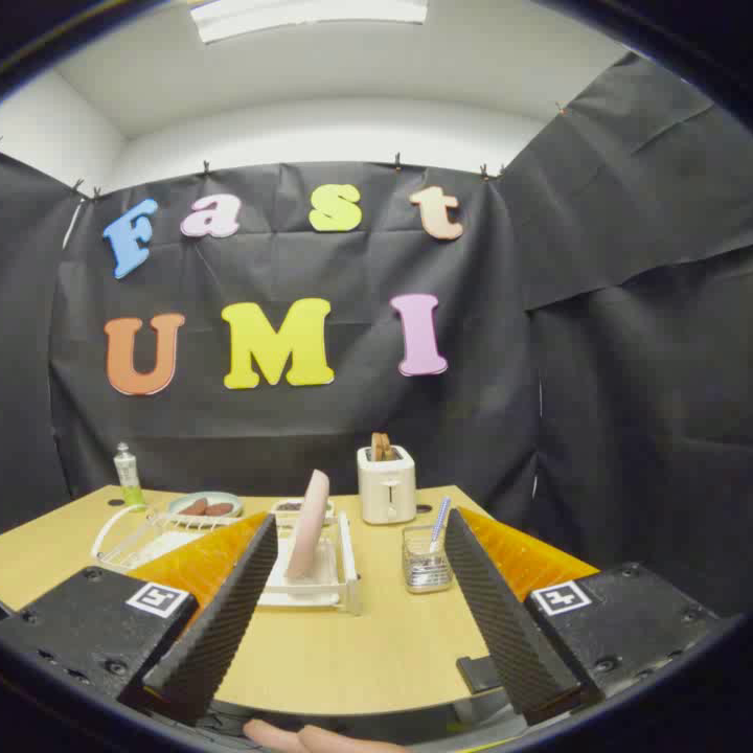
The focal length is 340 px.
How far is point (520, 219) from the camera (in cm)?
105.7
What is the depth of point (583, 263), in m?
0.791
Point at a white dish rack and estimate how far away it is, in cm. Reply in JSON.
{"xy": [316, 586], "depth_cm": 35.7}
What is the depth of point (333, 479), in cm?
103.1
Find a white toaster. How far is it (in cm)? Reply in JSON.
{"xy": [386, 483], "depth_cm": 70.7}
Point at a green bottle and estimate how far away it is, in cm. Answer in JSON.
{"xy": [129, 476], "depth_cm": 69.1}
